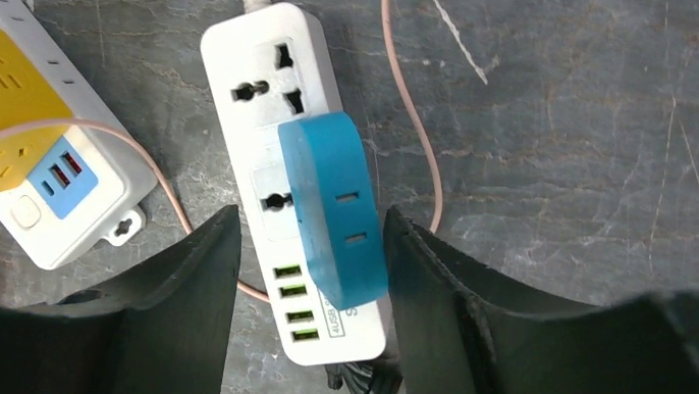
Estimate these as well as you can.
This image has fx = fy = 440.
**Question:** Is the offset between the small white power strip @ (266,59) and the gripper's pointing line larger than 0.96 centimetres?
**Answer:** yep

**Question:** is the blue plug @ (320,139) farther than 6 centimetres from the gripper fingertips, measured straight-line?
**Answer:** nope

